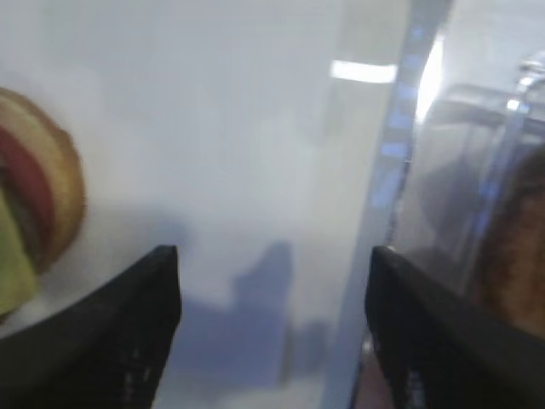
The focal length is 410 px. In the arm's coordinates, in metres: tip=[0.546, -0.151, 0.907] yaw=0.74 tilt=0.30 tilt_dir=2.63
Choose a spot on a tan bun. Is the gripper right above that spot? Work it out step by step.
Tan bun: at (23, 119)
Spot straight below the gripper: (287, 229)
Gap right in the picture: about -0.113 m
Gap up in the picture: about 0.050 m
Picture right, in the arm's axes = (cos(yaw), sin(yaw)) = (cos(0.74), sin(0.74)) = (0.738, 0.674)
Picture up, in the arm's axes = (-sin(yaw), cos(yaw)) = (-0.674, 0.738)
Move = gap right * picture right + gap up * picture up = -0.113 * (0.738, 0.674) + 0.050 * (-0.674, 0.738) = (-0.117, -0.039) m
Goal = tip + move = (0.546, -0.151) + (-0.117, -0.039) = (0.429, -0.190) m
Length of the move = sqrt((-0.117)^2 + (-0.039)^2) = 0.123 m
Lined up (within 0.02 m)? 0.123 >= 0.02, so no
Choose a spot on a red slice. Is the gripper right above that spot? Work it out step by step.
Red slice: at (27, 181)
Spot straight below the gripper: (287, 229)
Gap right in the picture: about -0.107 m
Gap up in the picture: about 0.023 m
Picture right, in the arm's axes = (cos(yaw), sin(yaw)) = (cos(0.74), sin(0.74)) = (0.738, 0.674)
Picture up, in the arm's axes = (-sin(yaw), cos(yaw)) = (-0.674, 0.738)
Move = gap right * picture right + gap up * picture up = -0.107 * (0.738, 0.674) + 0.023 * (-0.674, 0.738) = (-0.094, -0.055) m
Goal = tip + move = (0.546, -0.151) + (-0.094, -0.055) = (0.452, -0.206) m
Length of the move = sqrt((-0.094)^2 + (-0.055)^2) = 0.109 m
Lined up (within 0.02 m)? 0.109 >= 0.02, so no
